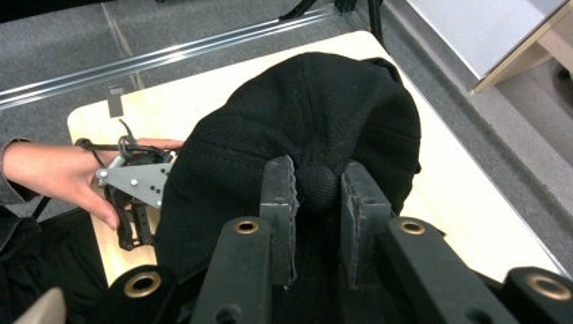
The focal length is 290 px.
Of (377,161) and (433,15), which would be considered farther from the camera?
(433,15)

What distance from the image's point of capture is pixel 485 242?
0.462m

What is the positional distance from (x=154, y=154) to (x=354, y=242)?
29.7cm

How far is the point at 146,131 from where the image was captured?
1.524 ft

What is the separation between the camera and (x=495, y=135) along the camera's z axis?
4.391ft

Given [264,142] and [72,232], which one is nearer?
[264,142]

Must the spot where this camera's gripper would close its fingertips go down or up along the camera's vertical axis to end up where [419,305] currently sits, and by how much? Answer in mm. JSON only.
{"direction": "down", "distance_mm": 20}

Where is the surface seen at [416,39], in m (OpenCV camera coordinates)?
(0.680, -0.634, 1.518)

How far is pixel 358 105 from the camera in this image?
0.128 m

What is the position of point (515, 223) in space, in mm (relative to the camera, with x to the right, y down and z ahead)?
(383, 103, 486)

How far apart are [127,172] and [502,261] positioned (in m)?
0.538

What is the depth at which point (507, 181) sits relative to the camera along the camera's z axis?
4.081 ft

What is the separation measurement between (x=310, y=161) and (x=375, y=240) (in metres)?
0.038

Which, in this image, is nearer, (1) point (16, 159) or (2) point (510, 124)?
(1) point (16, 159)

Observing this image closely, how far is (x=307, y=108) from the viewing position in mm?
126

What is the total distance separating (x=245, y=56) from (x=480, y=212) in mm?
1151

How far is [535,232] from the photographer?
1162 millimetres

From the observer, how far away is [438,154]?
522mm

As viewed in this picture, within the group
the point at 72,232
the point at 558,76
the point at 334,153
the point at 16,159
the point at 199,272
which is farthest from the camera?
the point at 558,76

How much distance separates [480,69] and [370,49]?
3.494ft

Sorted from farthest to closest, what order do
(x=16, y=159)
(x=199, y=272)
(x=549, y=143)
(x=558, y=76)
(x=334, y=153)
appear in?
(x=558, y=76) > (x=549, y=143) > (x=16, y=159) > (x=334, y=153) > (x=199, y=272)

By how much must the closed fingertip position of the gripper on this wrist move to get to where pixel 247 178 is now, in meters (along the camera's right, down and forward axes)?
(-0.024, 0.000, 0.003)

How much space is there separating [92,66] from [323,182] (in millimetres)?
1426

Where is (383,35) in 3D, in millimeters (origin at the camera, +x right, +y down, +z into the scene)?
(507, -659, 1529)

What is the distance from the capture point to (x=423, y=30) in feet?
4.936

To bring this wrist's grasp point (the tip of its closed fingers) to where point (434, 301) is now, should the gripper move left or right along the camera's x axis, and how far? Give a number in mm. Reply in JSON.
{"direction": "right", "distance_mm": 17}

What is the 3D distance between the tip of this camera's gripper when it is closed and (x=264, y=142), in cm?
2.4
